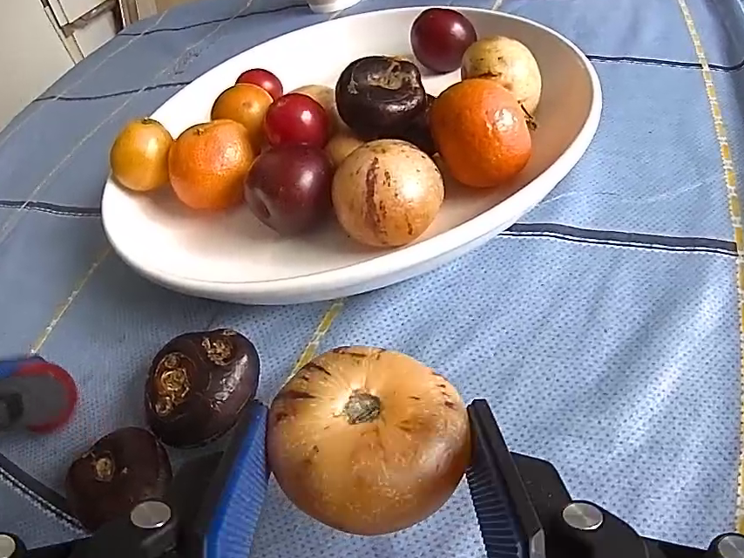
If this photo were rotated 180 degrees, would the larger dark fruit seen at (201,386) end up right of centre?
yes
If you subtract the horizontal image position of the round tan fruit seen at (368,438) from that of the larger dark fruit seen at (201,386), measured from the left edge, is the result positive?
no
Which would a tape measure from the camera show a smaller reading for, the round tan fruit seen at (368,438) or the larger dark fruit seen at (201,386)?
the round tan fruit
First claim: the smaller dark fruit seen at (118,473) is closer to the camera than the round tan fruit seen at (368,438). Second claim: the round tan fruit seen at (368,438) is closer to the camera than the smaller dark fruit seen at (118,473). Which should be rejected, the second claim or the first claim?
the first claim
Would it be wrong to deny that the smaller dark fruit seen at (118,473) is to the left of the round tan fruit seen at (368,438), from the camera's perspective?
yes
